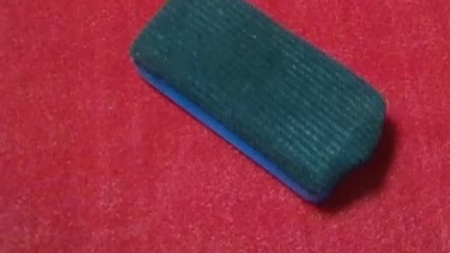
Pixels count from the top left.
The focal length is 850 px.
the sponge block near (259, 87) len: 115 millimetres
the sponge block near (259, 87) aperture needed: 55 millimetres
